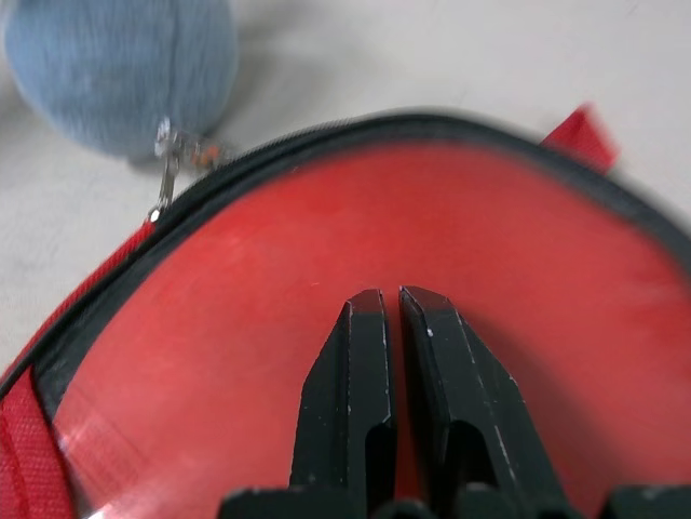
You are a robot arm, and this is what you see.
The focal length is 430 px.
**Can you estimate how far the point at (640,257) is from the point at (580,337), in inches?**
1.1in

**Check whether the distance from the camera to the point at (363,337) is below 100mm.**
yes

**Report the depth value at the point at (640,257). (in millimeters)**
105mm

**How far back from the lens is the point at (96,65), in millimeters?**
134mm

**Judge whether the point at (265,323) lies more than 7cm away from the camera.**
yes

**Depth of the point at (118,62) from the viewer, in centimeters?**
13.5cm

